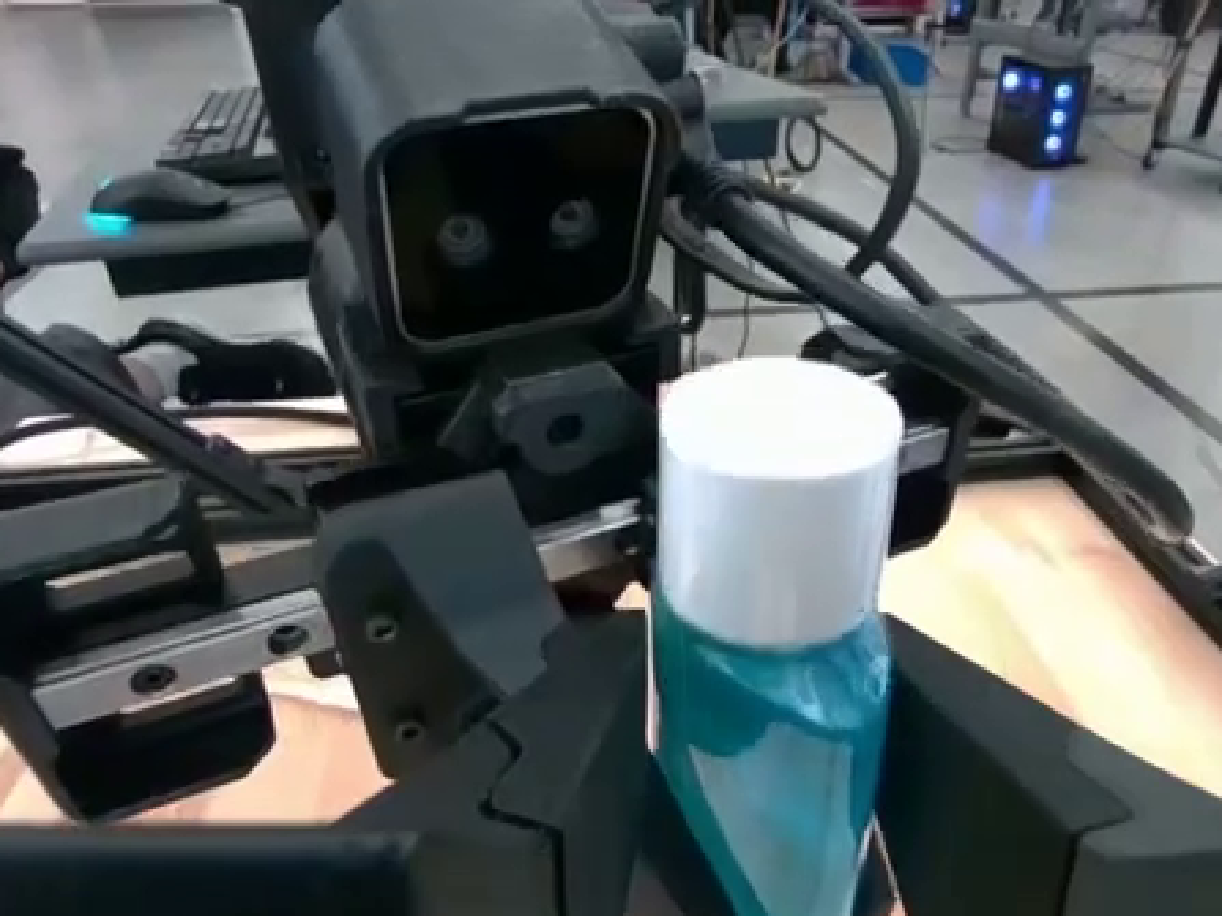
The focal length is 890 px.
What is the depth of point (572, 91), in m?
0.124
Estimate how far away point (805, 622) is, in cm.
8.4
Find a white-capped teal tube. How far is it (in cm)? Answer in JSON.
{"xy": [780, 425], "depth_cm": 8.5}
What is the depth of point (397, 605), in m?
0.130
